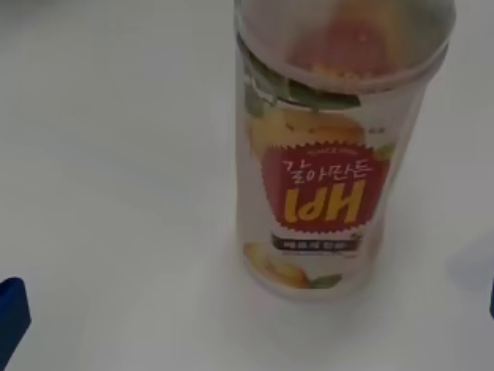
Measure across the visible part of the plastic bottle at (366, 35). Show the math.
Physical size ≈ 6.1 cm
Opposite edges: (237, 35), (449, 35)
Size in pixels = 449 - 237 = 212 px
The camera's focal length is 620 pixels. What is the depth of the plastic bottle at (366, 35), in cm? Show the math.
Depth = focal length · physical size / size in pixels = 620 · 6.1 / 212 = 17.8 cm
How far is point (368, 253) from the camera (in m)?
0.265
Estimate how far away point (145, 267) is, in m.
0.292
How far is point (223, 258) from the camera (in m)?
0.296
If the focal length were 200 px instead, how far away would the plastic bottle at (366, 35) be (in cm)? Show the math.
Depth = focal length · physical size / size in pixels = 200 · 6.1 / 212 = 5.8 cm
